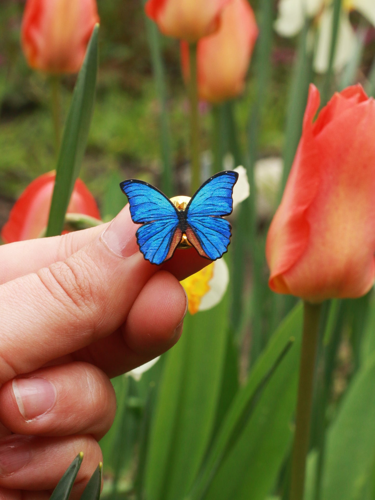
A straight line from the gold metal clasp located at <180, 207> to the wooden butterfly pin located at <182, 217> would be five millimetres long.
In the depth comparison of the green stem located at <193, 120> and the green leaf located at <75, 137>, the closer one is the green leaf.
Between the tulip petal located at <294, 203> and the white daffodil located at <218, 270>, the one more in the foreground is the tulip petal.
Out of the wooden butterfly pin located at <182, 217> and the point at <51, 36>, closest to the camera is the wooden butterfly pin located at <182, 217>.
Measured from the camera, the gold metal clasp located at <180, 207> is two hundred twelve millimetres away.
